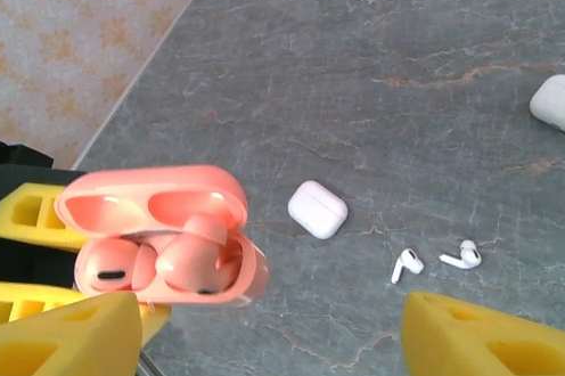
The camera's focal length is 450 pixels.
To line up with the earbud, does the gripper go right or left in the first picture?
right
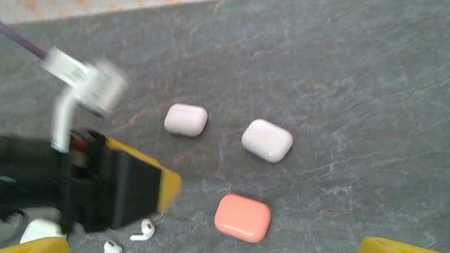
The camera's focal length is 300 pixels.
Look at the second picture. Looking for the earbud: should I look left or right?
left
